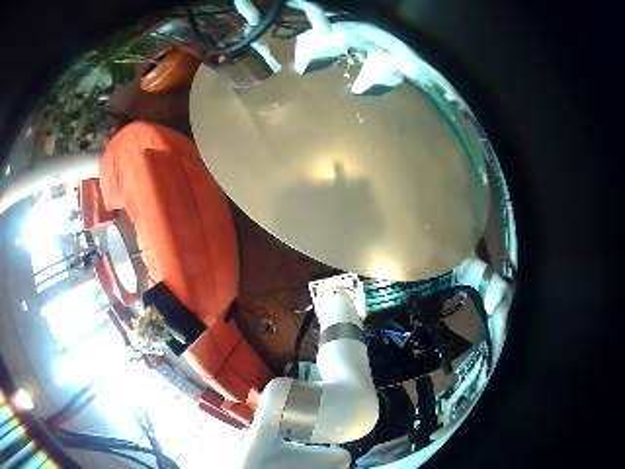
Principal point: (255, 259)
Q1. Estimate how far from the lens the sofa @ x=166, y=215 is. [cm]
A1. 59.1 cm.

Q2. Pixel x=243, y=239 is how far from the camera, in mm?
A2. 1125 mm.

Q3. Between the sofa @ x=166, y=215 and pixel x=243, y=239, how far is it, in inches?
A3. 24.4 in.

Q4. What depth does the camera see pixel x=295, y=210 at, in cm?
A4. 25.7 cm.

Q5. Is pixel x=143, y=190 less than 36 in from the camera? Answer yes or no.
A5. Yes.

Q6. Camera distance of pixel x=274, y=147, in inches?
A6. 9.0 in.

